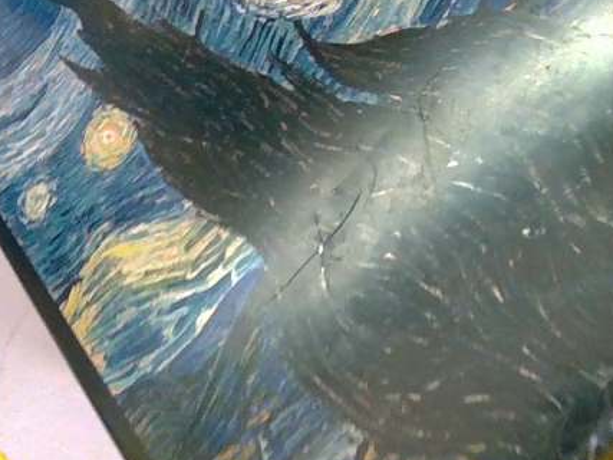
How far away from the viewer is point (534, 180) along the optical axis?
0.260ft

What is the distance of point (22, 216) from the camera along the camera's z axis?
0.120 metres

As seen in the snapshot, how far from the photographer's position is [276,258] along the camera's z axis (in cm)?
9.3

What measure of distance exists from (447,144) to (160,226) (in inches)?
2.09

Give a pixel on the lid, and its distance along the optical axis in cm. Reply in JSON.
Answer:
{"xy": [402, 240], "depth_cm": 8.5}

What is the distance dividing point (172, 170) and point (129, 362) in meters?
0.037

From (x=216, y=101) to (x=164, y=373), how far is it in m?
0.051

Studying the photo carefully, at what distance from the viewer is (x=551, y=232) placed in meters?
0.077

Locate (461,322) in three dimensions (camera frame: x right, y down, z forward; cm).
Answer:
(2.1, 1.3, 7.8)

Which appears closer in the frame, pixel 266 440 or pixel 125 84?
pixel 266 440

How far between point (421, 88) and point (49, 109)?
8.5 cm

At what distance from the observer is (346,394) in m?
0.081

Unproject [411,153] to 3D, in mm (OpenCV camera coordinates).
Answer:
(16, -12, 88)

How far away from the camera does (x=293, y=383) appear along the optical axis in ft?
0.278

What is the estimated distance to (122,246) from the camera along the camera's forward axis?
4.19 inches

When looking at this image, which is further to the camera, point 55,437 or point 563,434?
point 55,437

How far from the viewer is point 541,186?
0.258 feet
